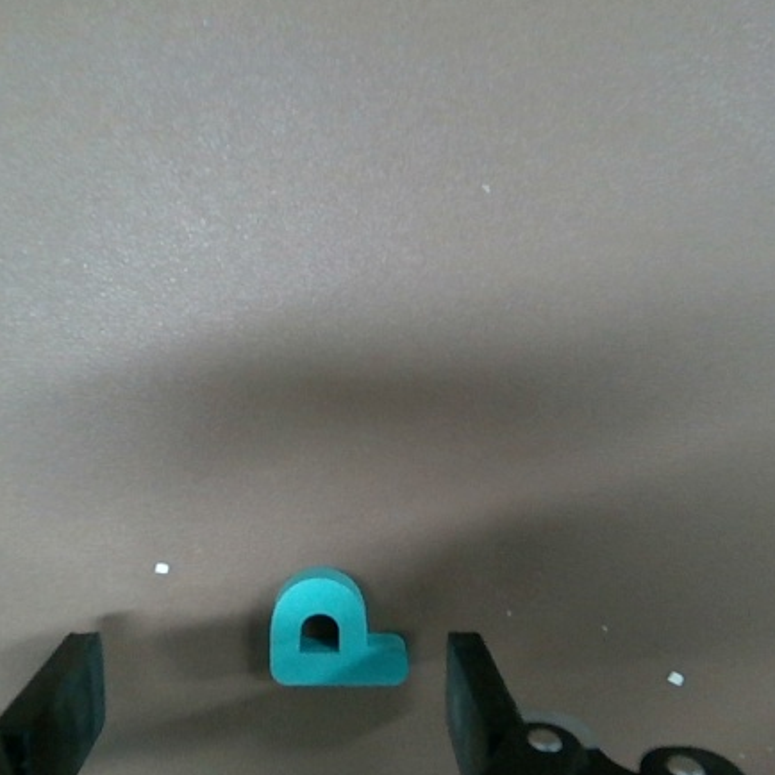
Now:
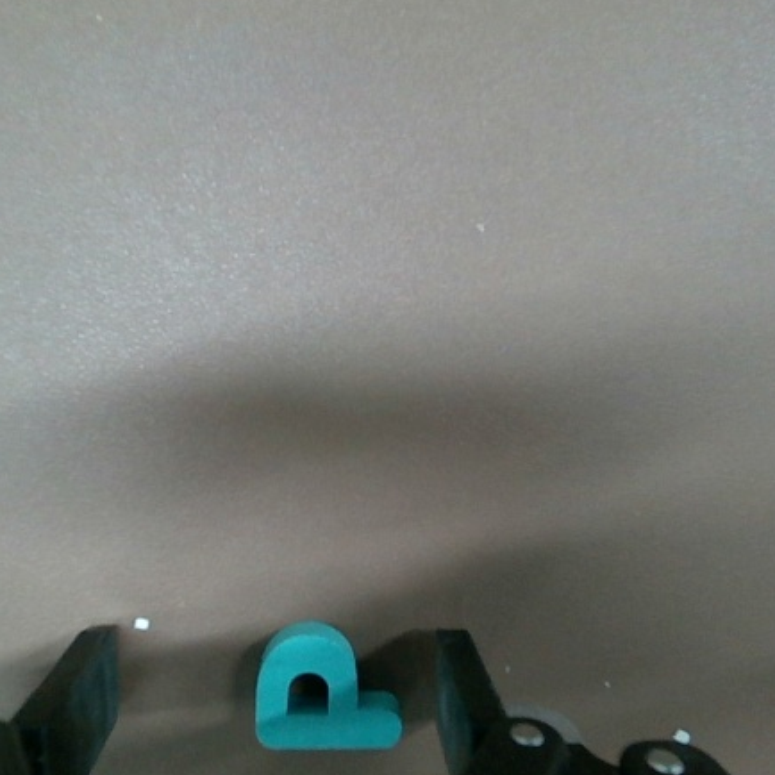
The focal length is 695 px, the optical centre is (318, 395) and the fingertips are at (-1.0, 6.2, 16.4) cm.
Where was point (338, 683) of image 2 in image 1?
[348, 623]
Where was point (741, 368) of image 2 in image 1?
[741, 325]
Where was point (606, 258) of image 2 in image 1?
[608, 217]
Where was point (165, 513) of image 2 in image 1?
[178, 490]
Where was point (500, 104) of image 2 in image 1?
[506, 67]
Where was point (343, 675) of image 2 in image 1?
[353, 616]
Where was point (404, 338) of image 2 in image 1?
[412, 295]
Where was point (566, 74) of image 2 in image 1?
[572, 36]
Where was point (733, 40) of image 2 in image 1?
[737, 0]
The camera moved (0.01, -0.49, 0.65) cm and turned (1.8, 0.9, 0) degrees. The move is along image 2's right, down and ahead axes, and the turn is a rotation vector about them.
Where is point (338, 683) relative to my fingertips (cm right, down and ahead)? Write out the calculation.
Same point in image 1: (348, 623)
Lens distortion: small
With the camera's turn undone = (348, 623) rotated by (-1.8, -0.9, 0) degrees = (337, 647)
Disparity in y = 647 - 683 = -36 px
Pixels from centre = 647 - 395 = 252 px
Depth = (focal length · move down - pixels from centre · move ahead) / disparity = (695 · (-0.49) - 252 · 0.65) / (-36) = (-340.55 - 163.8) / (-36) = -504.35 / (-36) = 14.0 cm
Right of the camera = (x - centre x) · depth / focal length = (338 - 318) · 14.0 / 695 = 0.4 cm
Down from the camera = (y - centre y) · depth / focal length = (683 - 395) · 14.0 / 695 = 5.8 cm
Offset = (right, down, depth) - fingertips = (0.4, 5.8, 14.0) - (-1.0, 6.2, 16.4) = (1.4, -0.4, -2.4) cm
Between the fingers? yes
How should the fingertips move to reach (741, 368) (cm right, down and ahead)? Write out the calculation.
Same point in image 1: (741, 325)
Lens distortion: small
With the camera's turn undone = (741, 325) rotated by (-1.8, -0.9, 0) degrees = (725, 348)
Disparity in y = 348 - 368 = -20 px
Pixels from centre = 348 - 395 = -47 px
Depth = (focal length · move down - pixels from centre · move ahead) / disparity = (695 · (-0.49) - (-47) · 0.65) / (-20) = (-340.55 - (-30.55)) / (-20) = -310 / (-20) = 15.5 cm
Right of the camera ≈ 9.6 cm
Down from the camera ≈ -0.6 cm
Offset = (right, down, depth) - fingertips = (9.6, -0.6, 15.5) - (-1.0, 6.2, 16.4) = (10.6, -6.8, -0.9) cm
Between the fingers? no
